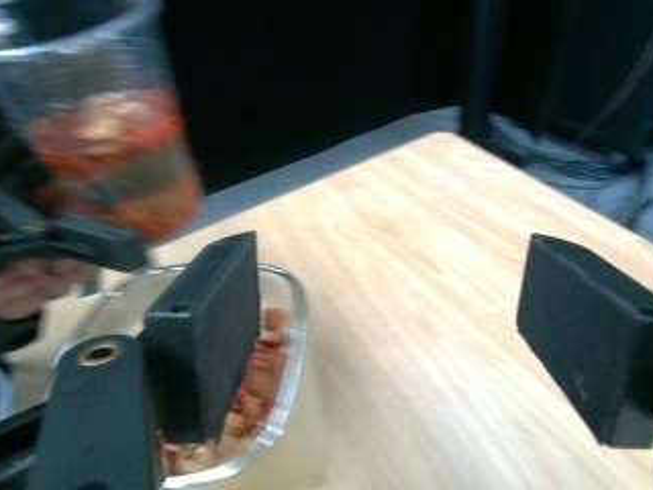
Q: distance camera the bowl at x=272, y=337
Roughly is fine.
A: roughly 0.3 m
Q: Work out whether the spot at x=549, y=131 or the held cup at x=98, y=131 is the more distant one.
A: the spot at x=549, y=131
Q: Please report the distance between the lens and the spot at x=556, y=117. Roughly is fine.
A: roughly 1.5 m
Q: Please tell me the depth of the spot at x=609, y=129 as seen from the camera. Roughly is fine.
A: roughly 1.4 m
Q: Identify whichever of the spot at x=592, y=64 and the spot at x=425, y=182 lies farther from the camera.
A: the spot at x=592, y=64
Q: Please determine whether the spot at x=337, y=37 is closer to the camera than the spot at x=162, y=223. Write 1 for yes and 0 for no.
A: 0
Q: Between the spot at x=425, y=182 and the held cup at x=98, y=131, what's the distance? Roughly is fine.
A: roughly 0.4 m
Q: distance from the spot at x=592, y=64 to the bowl at x=272, y=337? Roughly is fine.
A: roughly 1.4 m
